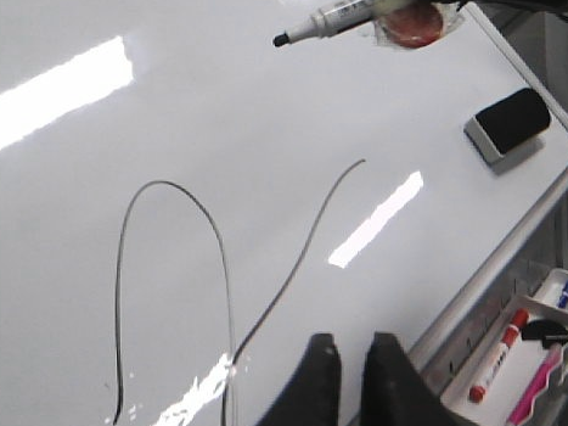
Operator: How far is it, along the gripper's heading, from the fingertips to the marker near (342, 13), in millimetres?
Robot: about 194 millimetres
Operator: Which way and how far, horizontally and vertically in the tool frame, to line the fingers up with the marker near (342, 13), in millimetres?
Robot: 2 millimetres left, then 57 millimetres up
